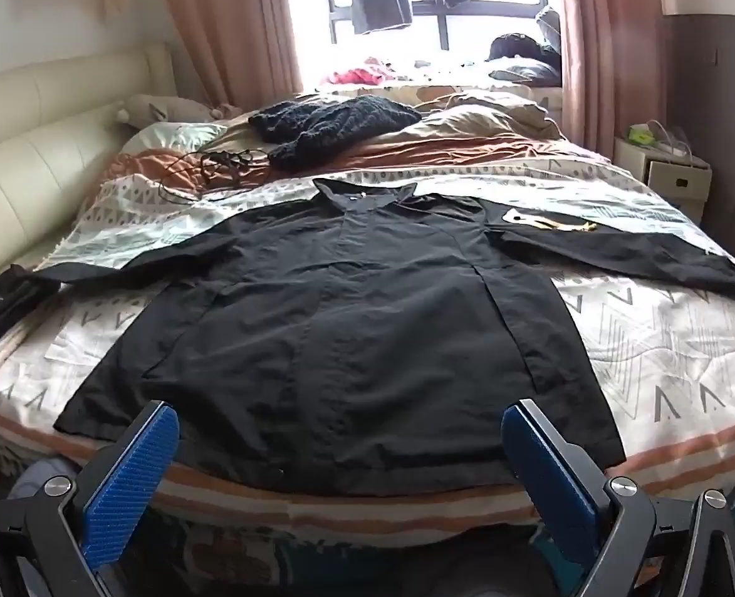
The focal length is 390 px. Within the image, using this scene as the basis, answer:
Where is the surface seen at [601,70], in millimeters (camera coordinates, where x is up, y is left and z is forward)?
(1017, -1093, 1303)

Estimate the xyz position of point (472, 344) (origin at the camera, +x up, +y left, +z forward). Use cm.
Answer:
(-4.6, -10.5, 37.7)

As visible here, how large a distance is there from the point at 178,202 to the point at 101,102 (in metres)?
0.780

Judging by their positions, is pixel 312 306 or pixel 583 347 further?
pixel 312 306

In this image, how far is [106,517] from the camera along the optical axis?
6.2 centimetres

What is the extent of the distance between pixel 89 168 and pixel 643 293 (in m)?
1.582

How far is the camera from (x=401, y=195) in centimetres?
82.0

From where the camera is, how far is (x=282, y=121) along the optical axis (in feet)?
4.247

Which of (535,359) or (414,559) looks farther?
(535,359)

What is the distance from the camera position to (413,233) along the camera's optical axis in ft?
2.211

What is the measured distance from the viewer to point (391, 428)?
0.998 feet

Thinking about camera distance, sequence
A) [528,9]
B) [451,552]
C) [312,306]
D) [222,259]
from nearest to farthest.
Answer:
[451,552] → [312,306] → [222,259] → [528,9]

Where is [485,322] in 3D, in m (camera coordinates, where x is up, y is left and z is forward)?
(-0.026, -0.128, 0.407)

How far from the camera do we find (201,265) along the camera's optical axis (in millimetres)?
619

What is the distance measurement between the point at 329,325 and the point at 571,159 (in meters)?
0.938

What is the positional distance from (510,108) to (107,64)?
1.671 m

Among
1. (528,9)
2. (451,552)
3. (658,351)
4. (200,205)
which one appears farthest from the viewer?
(528,9)

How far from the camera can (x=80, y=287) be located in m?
0.596

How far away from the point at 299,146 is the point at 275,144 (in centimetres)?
27.4

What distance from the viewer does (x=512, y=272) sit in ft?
1.664

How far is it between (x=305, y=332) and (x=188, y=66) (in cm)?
186.6

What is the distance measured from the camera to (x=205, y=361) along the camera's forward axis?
379 mm

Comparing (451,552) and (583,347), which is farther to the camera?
(583,347)
